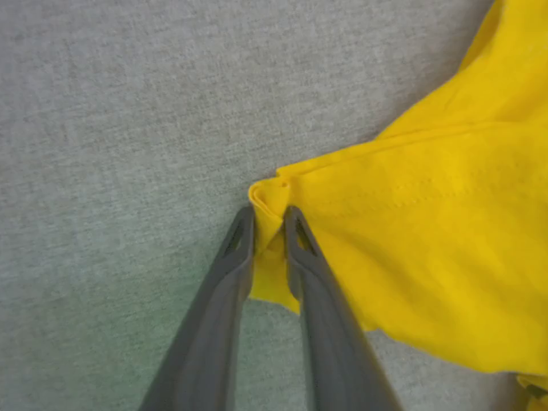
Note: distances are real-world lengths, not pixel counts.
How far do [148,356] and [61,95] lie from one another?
0.287 feet

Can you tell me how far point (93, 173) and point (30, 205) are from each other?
2.3cm

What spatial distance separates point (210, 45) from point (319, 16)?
0.04 meters

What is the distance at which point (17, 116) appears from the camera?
7.8 cm

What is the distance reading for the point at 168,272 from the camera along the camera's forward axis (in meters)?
0.09

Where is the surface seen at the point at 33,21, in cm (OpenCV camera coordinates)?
(-7.3, -5.6, 7.6)

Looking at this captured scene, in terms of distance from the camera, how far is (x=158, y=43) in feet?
0.26

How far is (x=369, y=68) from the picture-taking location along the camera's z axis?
87 millimetres

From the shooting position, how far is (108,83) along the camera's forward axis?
0.261 ft

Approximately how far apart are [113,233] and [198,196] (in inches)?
1.16

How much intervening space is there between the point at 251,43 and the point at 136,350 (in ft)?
0.35

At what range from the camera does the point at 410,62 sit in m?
0.09

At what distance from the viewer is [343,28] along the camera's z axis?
0.280 feet

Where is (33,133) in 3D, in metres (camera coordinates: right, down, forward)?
(-0.073, -0.022, 0.079)

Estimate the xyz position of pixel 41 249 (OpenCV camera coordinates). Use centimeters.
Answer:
(-7.3, 1.4, 8.3)

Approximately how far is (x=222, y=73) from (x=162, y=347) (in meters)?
0.09

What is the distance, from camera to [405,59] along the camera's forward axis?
0.288 feet

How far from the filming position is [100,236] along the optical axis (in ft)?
0.28
